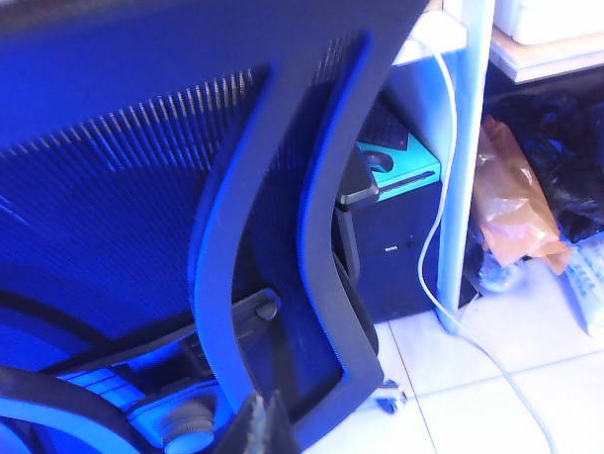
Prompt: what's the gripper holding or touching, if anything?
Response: nothing that I can see

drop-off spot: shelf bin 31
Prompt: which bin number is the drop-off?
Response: bin 31

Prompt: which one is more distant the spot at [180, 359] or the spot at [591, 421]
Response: spot at [591, 421]

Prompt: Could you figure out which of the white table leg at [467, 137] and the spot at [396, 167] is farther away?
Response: spot at [396, 167]

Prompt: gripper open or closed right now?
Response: It looks closed, with the dark tips together at the bottom edge.

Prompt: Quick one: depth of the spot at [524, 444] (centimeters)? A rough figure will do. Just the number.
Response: 89

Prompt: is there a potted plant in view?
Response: No, there's no potted plant in view.

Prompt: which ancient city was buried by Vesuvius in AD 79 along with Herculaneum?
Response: Pompeii was buried along with Herculaneum.

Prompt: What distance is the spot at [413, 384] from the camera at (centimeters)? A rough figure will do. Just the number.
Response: 101

